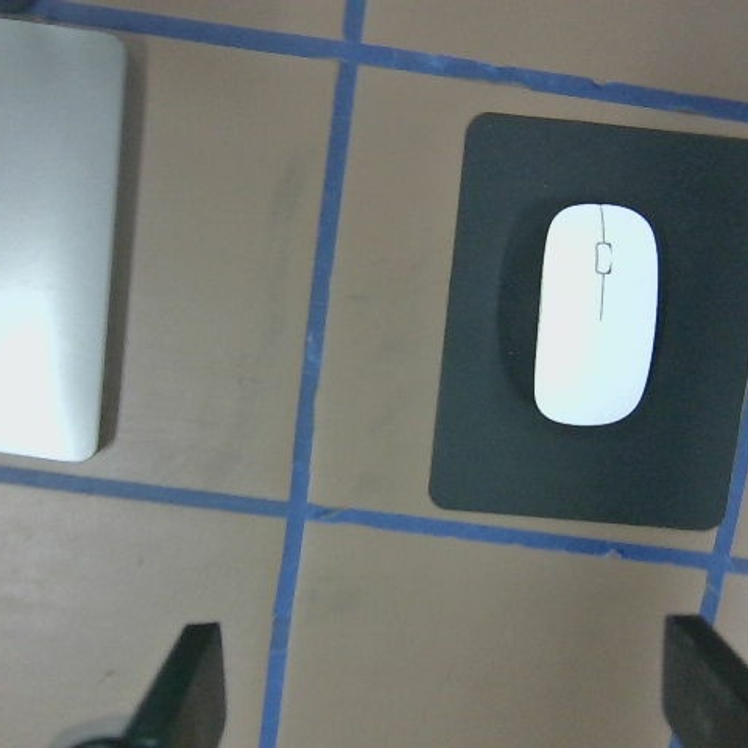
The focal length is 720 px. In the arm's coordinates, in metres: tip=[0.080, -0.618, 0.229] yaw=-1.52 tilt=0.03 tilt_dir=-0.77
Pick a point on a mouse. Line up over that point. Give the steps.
Mouse: at (597, 304)
Where the gripper would land: (399, 441)
Error right in the picture: about 0.098 m
Error up in the picture: about 0.071 m
Picture right, in the arm's axes = (cos(yaw), sin(yaw)) = (cos(-1.52), sin(-1.52)) = (0.051, -0.999)
Picture up, in the arm's axes = (-sin(yaw), cos(yaw)) = (0.999, 0.051)
Move = error right * picture right + error up * picture up = 0.098 * (0.051, -0.999) + 0.071 * (0.999, 0.051) = (0.076, -0.094) m
Target = tip + move = (0.080, -0.618) + (0.076, -0.094) = (0.156, -0.712) m
Distance to move = sqrt(0.076^2 + (-0.094)^2) = 0.121 m
Lined up already (within 0.02 m)? 0.121 >= 0.02, so no
